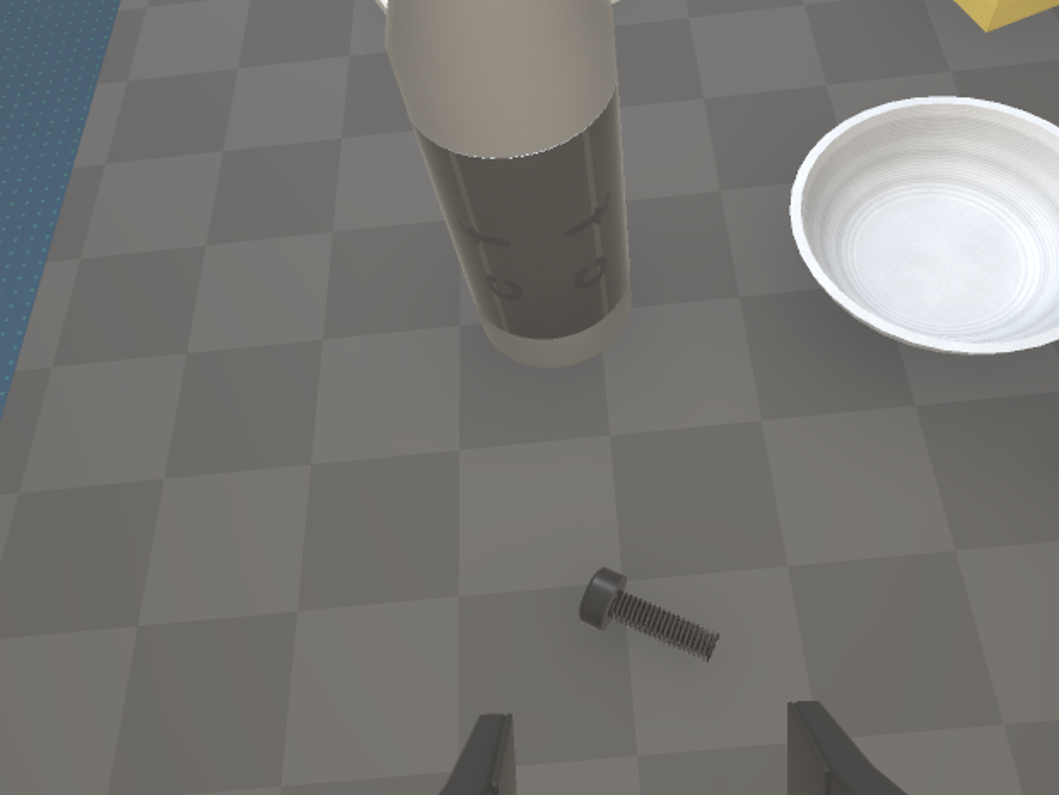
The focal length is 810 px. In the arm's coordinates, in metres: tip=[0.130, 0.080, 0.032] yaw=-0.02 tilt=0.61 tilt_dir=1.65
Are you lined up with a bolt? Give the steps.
Bolt: pixel (639, 614)
Going straight down, the gripper lands at: (656, 788)
Error right in the picture ≈ -0.002 m
Error up in the picture ≈ 0.039 m
Picture right, in the arm's axes = (cos(yaw), sin(yaw)) = (cos(-0.02), sin(-0.02)) = (1.000, -0.020)
Picture up, in the arm's axes = (-sin(yaw), cos(yaw)) = (0.020, 1.000)
Move = error right * picture right + error up * picture up = -0.002 * (1.000, -0.020) + 0.039 * (0.020, 1.000) = (-0.001, 0.039) m
New position = tip + move = (0.130, 0.080) + (-0.001, 0.039) = (0.129, 0.119) m
Distance to move = sqrt((-0.001)^2 + 0.039^2) = 0.039 m
Lined up (within 0.02 m)? 0.039 >= 0.02, so no
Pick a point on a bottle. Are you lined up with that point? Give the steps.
Bottle: pixel (523, 163)
Going straight down, the gripper lands at: (656, 788)
Error right in the picture ≈ -0.020 m
Error up in the picture ≈ 0.118 m
Picture right, in the arm's axes = (cos(yaw), sin(yaw)) = (cos(-0.02), sin(-0.02)) = (1.000, -0.020)
Picture up, in the arm's axes = (-sin(yaw), cos(yaw)) = (0.020, 1.000)
Move = error right * picture right + error up * picture up = -0.020 * (1.000, -0.020) + 0.118 * (0.020, 1.000) = (-0.018, 0.118) m
New position = tip + move = (0.130, 0.080) + (-0.018, 0.118) = (0.112, 0.198) m
Distance to move = sqrt((-0.018)^2 + 0.118^2) = 0.119 m
Lined up (within 0.02 m)? 0.119 >= 0.02, so no
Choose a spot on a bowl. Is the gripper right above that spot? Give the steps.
Bowl: pixel (962, 226)
Going straight down, the gripper lands at: (656, 788)
Error right in the picture ≈ 0.103 m
Error up in the picture ≈ 0.156 m
Picture right, in the arm's axes = (cos(yaw), sin(yaw)) = (cos(-0.02), sin(-0.02)) = (1.000, -0.020)
Picture up, in the arm's axes = (-sin(yaw), cos(yaw)) = (0.020, 1.000)
Move = error right * picture right + error up * picture up = 0.103 * (1.000, -0.020) + 0.156 * (0.020, 1.000) = (0.106, 0.154) m
New position = tip + move = (0.130, 0.080) + (0.106, 0.154) = (0.236, 0.234) m
Distance to move = sqrt(0.106^2 + 0.154^2) = 0.187 m
Lined up (within 0.02 m)? 0.187 >= 0.02, so no
